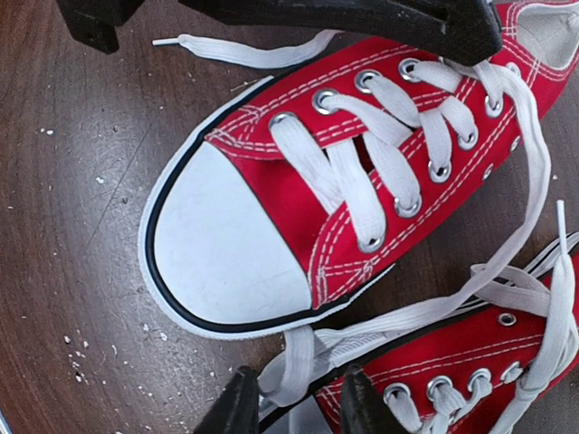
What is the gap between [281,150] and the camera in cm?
9.2

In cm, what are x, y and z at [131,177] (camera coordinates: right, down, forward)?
(-7.8, -1.8, 13.3)

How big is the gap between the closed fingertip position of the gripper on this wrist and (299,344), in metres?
0.01

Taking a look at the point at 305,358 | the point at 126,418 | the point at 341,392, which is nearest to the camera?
the point at 341,392

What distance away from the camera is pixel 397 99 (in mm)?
89

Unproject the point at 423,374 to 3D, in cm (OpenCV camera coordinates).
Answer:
(4.5, 5.5, 9.0)

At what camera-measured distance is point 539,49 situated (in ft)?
0.28

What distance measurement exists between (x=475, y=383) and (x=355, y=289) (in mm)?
58

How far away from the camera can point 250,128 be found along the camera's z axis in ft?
0.32

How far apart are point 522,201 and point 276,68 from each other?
15.6 centimetres

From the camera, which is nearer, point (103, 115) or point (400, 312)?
point (400, 312)

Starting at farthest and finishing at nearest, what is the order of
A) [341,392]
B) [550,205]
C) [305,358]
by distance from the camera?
[550,205] > [305,358] > [341,392]

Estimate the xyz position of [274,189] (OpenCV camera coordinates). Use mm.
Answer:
(-6, -8, 93)

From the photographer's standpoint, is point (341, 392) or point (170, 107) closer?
point (341, 392)

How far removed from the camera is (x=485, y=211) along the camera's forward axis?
0.468 feet

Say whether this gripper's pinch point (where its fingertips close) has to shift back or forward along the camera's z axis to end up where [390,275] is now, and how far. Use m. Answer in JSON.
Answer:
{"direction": "forward", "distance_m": 0.045}

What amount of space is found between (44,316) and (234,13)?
0.17 m

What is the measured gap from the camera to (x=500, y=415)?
9.2cm

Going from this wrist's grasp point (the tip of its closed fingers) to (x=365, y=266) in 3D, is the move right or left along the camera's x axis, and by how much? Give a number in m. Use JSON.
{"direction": "right", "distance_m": 0.021}

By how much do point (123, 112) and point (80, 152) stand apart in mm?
31

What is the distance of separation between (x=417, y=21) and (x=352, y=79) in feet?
0.10

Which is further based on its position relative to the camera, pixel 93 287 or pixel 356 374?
pixel 93 287

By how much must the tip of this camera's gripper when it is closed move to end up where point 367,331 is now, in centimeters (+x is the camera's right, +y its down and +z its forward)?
(2.7, -1.0, 1.9)

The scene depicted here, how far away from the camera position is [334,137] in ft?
0.30

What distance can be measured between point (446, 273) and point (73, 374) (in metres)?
0.21

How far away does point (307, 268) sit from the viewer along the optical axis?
9.1 centimetres

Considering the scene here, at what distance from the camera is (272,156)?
9.3 centimetres
